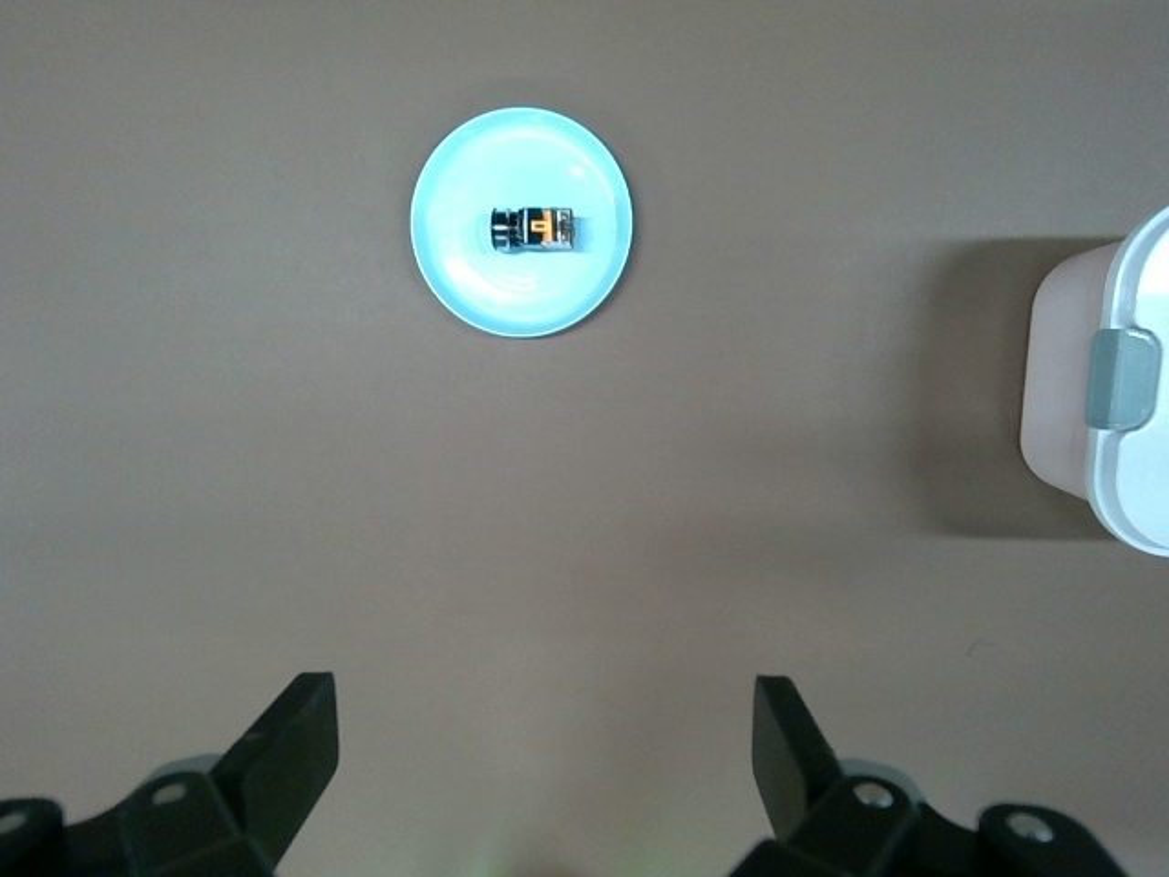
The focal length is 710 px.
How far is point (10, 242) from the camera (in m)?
0.623
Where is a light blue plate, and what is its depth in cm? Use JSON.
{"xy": [517, 156], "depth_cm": 59.1}
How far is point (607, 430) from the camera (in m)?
0.626
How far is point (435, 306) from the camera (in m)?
0.617
